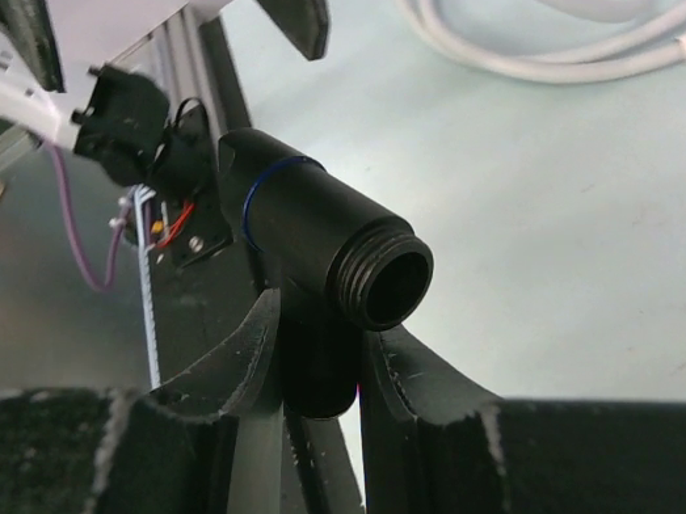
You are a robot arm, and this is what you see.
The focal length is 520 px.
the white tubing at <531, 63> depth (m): 0.409
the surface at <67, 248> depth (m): 0.613
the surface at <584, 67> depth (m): 0.391
